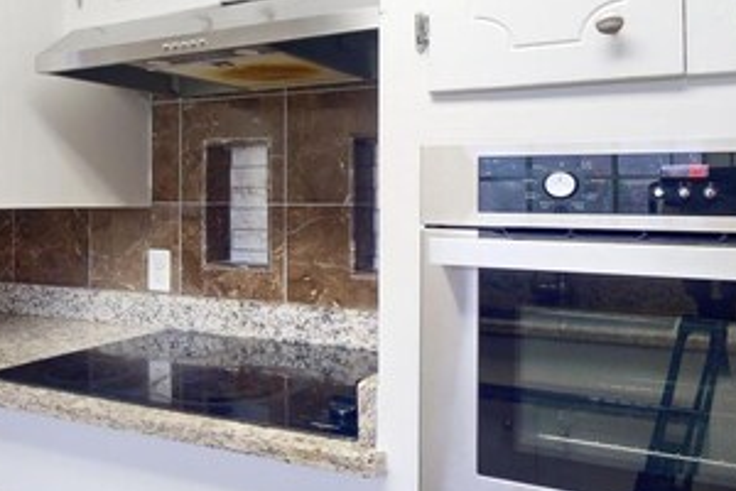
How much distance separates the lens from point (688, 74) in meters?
0.99

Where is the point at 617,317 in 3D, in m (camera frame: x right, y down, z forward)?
(0.33, 0.09, 1.05)

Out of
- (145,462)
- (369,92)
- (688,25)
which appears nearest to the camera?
(688,25)

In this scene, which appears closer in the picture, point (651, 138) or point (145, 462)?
point (651, 138)

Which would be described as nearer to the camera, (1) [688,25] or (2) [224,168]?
(1) [688,25]

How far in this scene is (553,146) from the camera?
41.7 inches

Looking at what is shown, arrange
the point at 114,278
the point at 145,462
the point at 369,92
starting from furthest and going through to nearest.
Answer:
the point at 114,278, the point at 369,92, the point at 145,462

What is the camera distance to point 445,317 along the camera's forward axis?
1122mm

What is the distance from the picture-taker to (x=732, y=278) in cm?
97

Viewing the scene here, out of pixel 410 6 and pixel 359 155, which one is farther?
pixel 359 155

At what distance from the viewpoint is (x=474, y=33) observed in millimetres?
1084

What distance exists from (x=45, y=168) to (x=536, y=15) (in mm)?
1367

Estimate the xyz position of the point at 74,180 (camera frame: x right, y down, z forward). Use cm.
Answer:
(-80, -18, 194)

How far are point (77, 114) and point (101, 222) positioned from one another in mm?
386

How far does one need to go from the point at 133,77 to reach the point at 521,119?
3.80 ft

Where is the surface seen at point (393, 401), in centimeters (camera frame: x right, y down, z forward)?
(3, 24, 118)

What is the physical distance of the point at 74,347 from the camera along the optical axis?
1.86 m

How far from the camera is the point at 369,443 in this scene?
120 centimetres

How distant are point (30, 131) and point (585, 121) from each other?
142 centimetres

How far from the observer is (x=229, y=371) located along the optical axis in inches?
66.4

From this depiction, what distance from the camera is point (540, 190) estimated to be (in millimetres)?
1055

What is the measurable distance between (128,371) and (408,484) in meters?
0.75

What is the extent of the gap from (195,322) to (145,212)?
1.19 feet
